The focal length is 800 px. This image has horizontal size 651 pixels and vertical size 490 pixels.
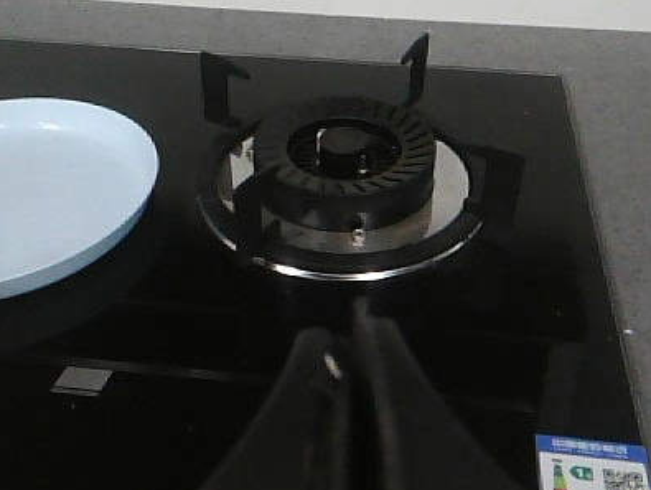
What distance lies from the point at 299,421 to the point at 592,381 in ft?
1.03

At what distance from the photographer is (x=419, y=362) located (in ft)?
1.26

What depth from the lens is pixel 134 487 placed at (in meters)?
0.34

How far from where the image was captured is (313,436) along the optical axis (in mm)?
86

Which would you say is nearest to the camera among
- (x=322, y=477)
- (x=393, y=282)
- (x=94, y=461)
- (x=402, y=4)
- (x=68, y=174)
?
(x=322, y=477)

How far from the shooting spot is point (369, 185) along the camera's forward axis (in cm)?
43.8

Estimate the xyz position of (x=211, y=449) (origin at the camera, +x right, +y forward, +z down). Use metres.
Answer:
(-0.047, 0.349, 0.085)

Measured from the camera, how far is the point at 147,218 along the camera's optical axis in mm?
472

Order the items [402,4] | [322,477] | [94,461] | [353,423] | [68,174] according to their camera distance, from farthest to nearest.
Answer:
[402,4] → [68,174] → [94,461] → [353,423] → [322,477]

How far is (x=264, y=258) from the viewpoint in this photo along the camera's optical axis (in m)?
0.43

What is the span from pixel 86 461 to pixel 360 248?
167 millimetres

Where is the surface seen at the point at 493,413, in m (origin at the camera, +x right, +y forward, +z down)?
(0.073, 0.360, 0.073)

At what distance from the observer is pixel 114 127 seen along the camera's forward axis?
1.713ft

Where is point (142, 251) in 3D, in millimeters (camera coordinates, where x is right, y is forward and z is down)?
(-100, 449, 3)

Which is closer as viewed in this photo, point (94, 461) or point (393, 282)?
point (94, 461)

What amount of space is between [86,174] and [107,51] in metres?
0.20

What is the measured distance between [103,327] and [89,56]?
326 mm

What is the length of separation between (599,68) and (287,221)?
316 millimetres

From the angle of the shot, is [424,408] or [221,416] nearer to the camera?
[424,408]

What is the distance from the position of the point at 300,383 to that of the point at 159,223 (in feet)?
1.26

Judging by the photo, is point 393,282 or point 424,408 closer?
point 424,408

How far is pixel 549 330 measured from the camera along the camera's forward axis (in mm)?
397

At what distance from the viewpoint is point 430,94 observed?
23.08 inches
